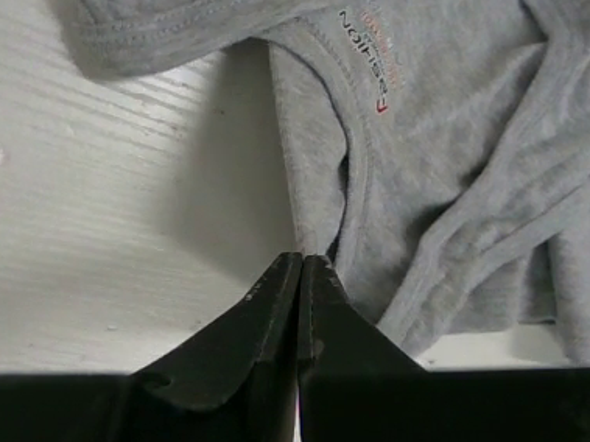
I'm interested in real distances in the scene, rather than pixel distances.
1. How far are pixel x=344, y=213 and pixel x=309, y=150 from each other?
approximately 1.1 in
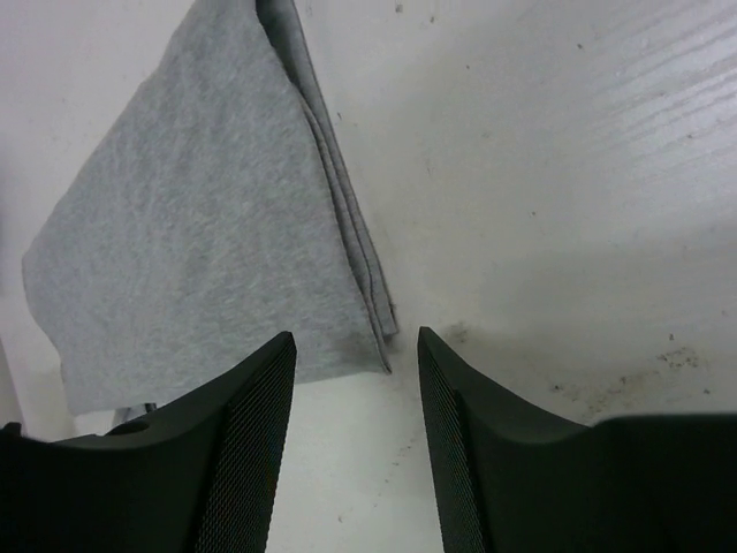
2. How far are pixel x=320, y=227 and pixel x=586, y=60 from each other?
approximately 4.5 in
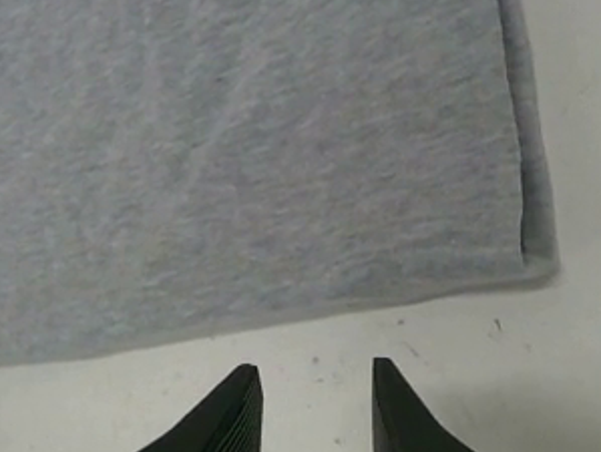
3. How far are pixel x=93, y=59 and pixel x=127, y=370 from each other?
approximately 4.4 in
